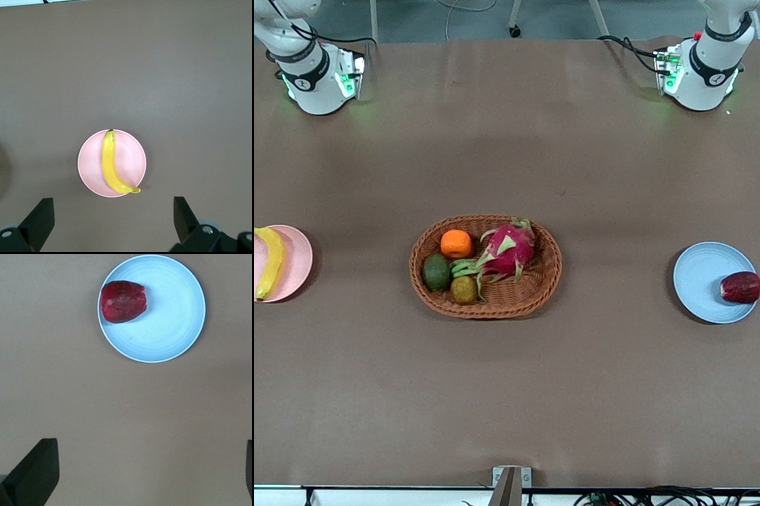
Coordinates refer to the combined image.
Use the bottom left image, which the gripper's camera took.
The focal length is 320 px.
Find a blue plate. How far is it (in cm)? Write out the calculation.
Position in the image: (170, 314)
Endpoints: (151, 255), (151, 362)
Apparent size = 362 - 255 = 107 px
True size ≈ 19.8 cm
Depth = focal length * true size / apparent size = 320 * 19.8 / 107 = 59.2 cm
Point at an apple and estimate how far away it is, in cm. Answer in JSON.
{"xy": [123, 300], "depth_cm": 54.3}
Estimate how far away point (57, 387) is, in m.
0.64
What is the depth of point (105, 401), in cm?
64.0
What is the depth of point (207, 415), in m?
0.64
